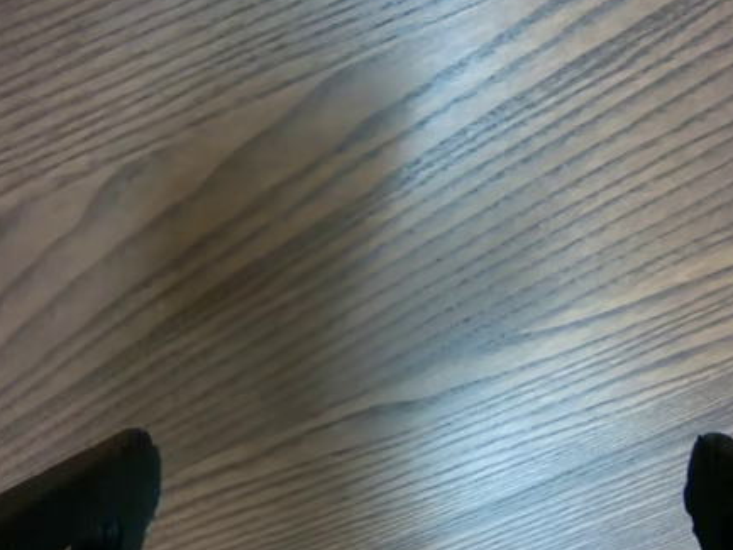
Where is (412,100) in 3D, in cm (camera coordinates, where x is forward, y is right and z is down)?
(19.6, 1.7, -6.3)

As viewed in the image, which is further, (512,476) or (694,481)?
(512,476)

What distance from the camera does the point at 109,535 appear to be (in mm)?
88

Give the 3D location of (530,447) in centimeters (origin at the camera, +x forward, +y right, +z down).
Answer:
(23.5, 7.2, 7.6)

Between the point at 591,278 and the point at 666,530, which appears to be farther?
the point at 666,530

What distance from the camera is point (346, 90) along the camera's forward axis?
19.5 centimetres

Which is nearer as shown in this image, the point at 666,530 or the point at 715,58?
the point at 715,58

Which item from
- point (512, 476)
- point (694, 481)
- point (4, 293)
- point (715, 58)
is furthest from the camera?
point (512, 476)

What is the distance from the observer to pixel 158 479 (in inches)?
4.11

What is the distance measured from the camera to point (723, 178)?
201mm

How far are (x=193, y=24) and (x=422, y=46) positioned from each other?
0.255 ft

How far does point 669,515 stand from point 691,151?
169 millimetres

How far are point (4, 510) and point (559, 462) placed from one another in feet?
0.72

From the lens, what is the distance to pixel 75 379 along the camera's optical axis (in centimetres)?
22.8

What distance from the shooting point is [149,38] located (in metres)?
0.19

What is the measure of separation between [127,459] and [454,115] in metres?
0.15

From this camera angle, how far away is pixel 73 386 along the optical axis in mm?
229

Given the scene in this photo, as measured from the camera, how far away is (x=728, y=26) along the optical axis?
185 millimetres

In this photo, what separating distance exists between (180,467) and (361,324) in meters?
0.10

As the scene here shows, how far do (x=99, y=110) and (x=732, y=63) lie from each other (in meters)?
0.23

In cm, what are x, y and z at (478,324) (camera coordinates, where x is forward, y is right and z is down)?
(21.9, 4.6, 2.0)

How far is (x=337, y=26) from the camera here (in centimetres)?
18.9

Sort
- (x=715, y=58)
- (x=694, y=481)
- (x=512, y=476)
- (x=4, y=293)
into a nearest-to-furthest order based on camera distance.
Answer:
(x=694, y=481) → (x=715, y=58) → (x=4, y=293) → (x=512, y=476)
